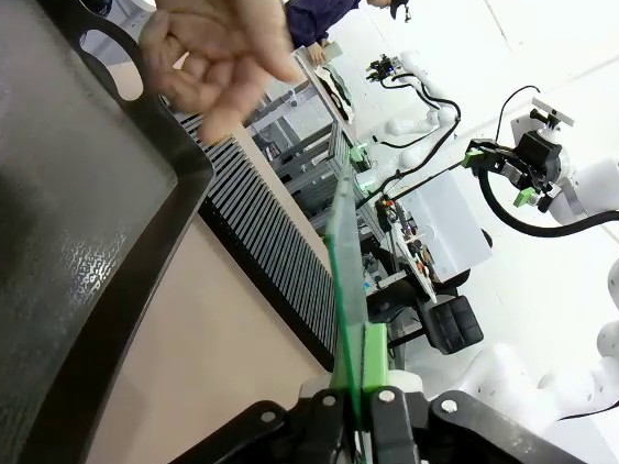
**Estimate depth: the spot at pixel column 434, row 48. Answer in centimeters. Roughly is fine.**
349 cm

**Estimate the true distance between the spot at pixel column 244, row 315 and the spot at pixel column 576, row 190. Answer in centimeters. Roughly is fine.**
57 cm

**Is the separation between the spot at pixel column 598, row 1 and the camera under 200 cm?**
Nope

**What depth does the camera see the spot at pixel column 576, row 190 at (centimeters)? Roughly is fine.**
57 cm

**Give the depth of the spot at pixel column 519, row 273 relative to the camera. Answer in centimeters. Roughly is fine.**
356 cm

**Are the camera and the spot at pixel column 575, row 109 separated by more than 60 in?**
Yep

